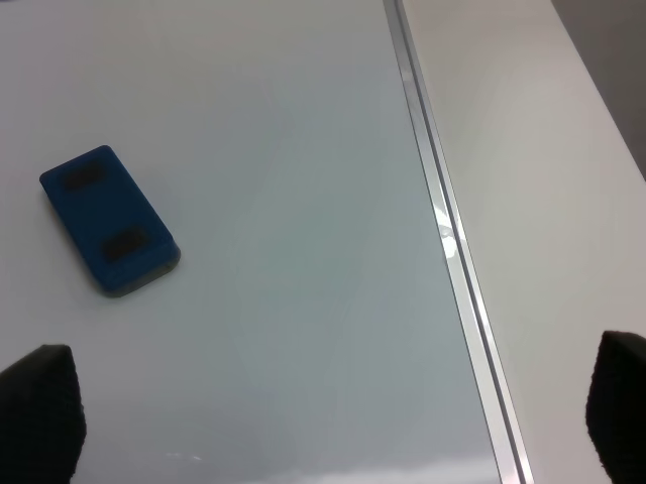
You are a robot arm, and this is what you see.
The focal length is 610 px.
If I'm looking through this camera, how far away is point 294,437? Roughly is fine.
35 centimeters
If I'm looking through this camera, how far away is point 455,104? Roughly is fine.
52 centimeters
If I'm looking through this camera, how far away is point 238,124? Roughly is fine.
49 centimeters
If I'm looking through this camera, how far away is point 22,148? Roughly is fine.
47 centimeters
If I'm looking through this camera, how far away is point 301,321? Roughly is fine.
39 centimeters
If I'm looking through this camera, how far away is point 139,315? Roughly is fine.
40 centimeters
